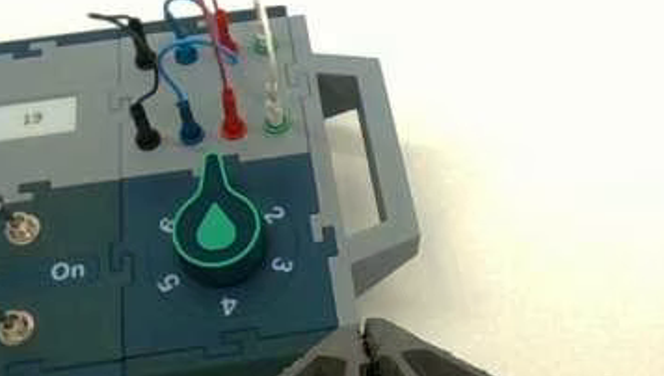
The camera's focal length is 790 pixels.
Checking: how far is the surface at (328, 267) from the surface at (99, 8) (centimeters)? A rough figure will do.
28 cm or so.
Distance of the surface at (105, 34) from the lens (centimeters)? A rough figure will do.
It's 47 cm away.
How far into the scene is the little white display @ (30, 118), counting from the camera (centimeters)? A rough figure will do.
It's about 44 cm away.
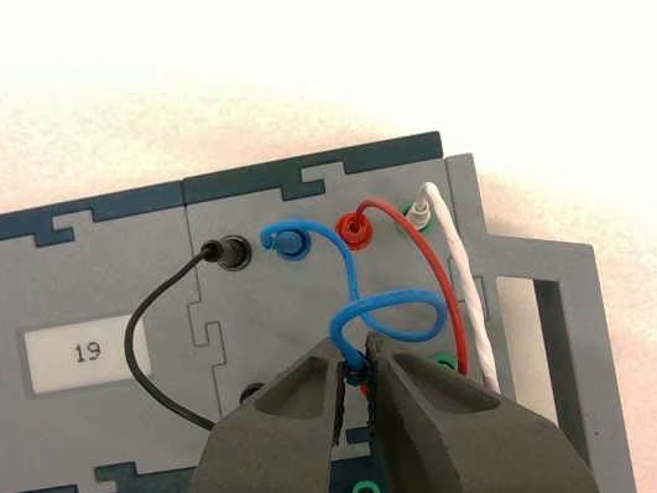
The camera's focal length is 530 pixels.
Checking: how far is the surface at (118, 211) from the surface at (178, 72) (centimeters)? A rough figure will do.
8 cm or so.
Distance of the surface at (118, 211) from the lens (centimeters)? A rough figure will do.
It's 20 cm away.
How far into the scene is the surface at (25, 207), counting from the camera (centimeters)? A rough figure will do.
It's about 25 cm away.
